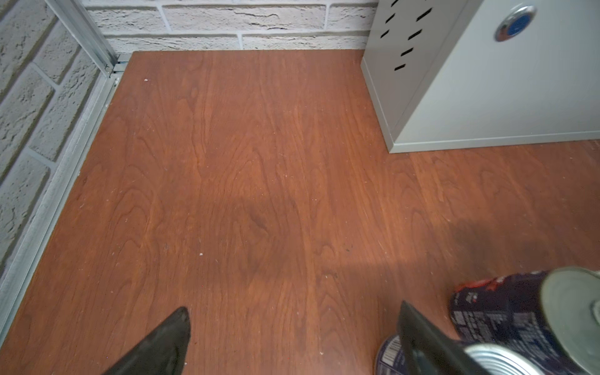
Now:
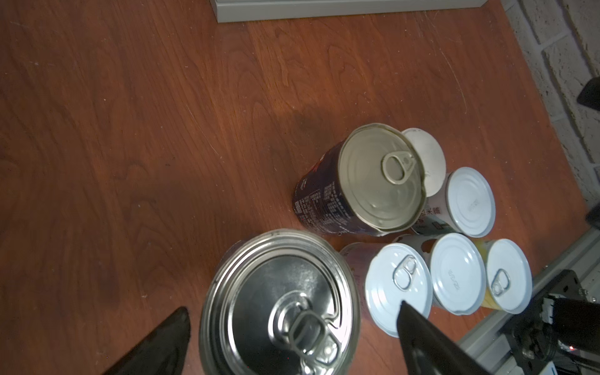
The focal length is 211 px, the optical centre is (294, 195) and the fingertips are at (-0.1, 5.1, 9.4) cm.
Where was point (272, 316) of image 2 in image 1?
out of view
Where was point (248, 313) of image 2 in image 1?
out of view
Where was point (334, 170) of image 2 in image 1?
[534, 302]
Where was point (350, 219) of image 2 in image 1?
[557, 357]
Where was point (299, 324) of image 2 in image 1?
out of view
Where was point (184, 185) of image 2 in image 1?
[357, 269]
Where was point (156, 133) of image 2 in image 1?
[342, 226]
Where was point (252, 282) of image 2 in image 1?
out of view
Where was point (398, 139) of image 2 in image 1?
out of view
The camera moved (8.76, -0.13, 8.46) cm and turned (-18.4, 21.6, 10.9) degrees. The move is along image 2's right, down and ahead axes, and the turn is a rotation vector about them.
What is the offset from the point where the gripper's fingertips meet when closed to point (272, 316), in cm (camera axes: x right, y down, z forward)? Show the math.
In image 1: out of view, so can't triangulate
Depth ≈ 11.0 cm
Right of the camera ≈ -1.2 cm
Down from the camera ≈ 5.9 cm
From the fingertips = (right, down, depth) - fingertips = (-1.2, 5.9, 11.0) - (-0.1, 5.1, 9.4) = (-1.1, 0.8, 1.6) cm
Between the fingers? maybe
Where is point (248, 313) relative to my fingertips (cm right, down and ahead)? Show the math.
In image 1: out of view, so can't triangulate
Depth ≈ 10.7 cm
Right of the camera ≈ -2.3 cm
Down from the camera ≈ 5.6 cm
From the fingertips = (right, down, depth) - fingertips = (-2.3, 5.6, 10.7) - (-0.1, 5.1, 9.4) = (-2.2, 0.5, 1.3) cm
Between the fingers? maybe
